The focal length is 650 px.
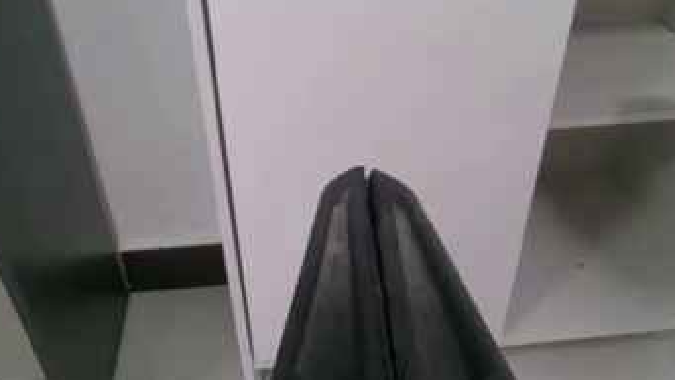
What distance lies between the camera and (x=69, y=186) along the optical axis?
0.83 m

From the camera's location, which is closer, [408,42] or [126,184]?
[408,42]

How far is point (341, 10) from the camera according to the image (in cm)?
51.5

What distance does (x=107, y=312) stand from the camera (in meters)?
0.94

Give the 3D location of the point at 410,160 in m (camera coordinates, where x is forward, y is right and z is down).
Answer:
(0.603, 0.067, -0.027)

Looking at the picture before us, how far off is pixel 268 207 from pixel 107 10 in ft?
1.29

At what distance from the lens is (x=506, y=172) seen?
0.62 metres

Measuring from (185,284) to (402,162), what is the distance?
23.45 inches

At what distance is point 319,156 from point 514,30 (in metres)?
0.20

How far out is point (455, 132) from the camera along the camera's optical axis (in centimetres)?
59.1

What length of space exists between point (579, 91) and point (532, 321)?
0.28 metres

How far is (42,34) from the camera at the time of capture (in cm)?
78.2

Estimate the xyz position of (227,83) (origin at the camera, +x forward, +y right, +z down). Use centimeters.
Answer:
(54.1, -9.2, -8.8)

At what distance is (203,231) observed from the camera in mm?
1032

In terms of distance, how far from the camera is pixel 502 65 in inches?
21.89

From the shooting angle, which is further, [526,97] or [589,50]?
[589,50]

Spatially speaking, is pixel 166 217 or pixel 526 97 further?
pixel 166 217

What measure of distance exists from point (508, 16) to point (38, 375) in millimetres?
623

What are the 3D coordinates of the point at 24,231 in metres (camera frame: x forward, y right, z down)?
(0.677, -0.335, 0.044)

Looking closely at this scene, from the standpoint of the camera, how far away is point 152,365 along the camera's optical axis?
0.94m

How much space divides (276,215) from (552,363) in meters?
0.48
